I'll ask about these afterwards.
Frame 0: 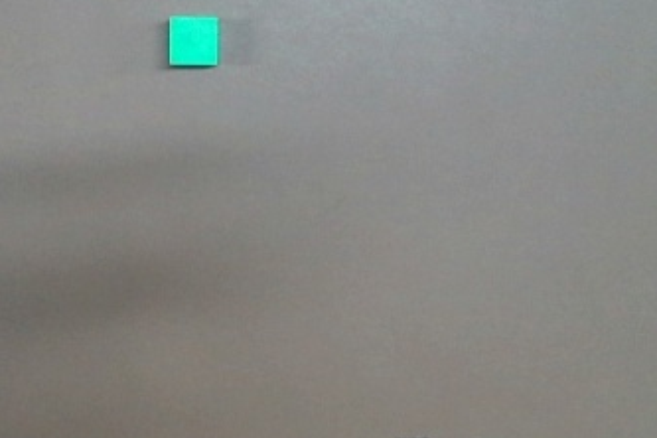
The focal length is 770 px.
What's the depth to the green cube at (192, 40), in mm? 563mm
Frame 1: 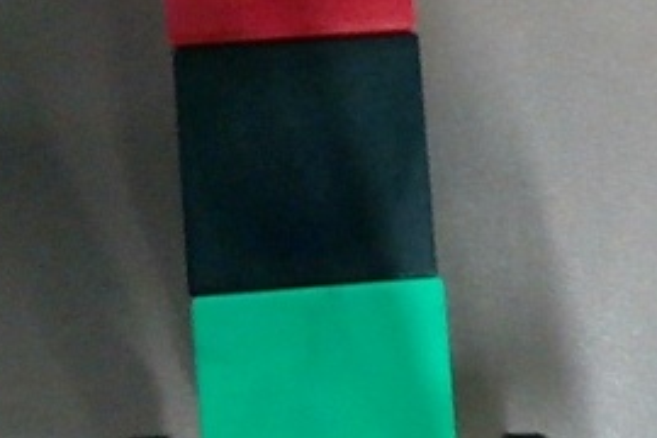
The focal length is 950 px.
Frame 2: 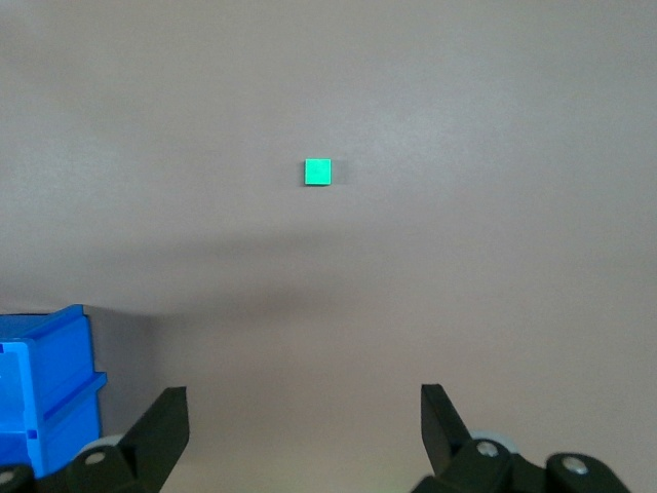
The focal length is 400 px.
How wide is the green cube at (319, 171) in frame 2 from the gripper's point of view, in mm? 39mm
